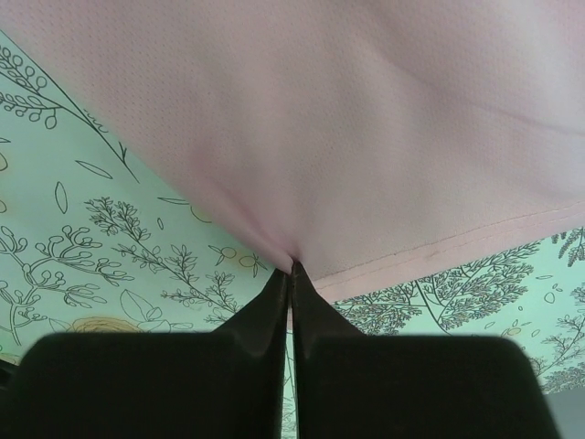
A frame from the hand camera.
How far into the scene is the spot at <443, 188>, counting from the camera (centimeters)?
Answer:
That's 12.2 centimeters.
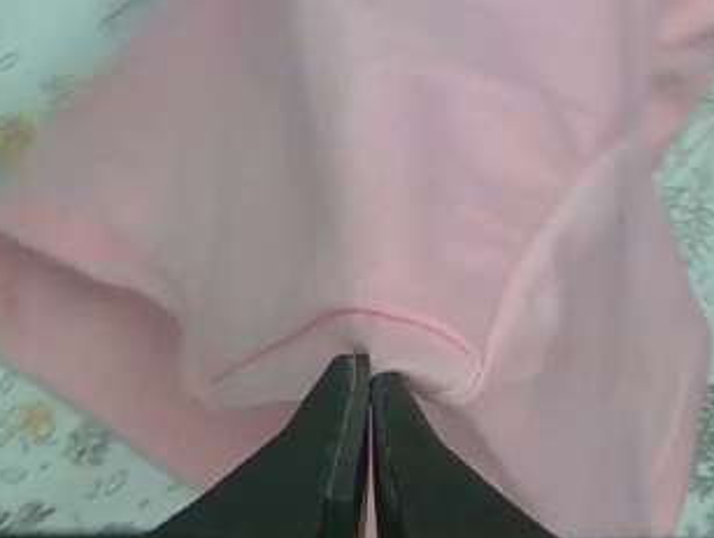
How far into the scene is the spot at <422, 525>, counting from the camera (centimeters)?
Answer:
That's 8.1 centimeters.
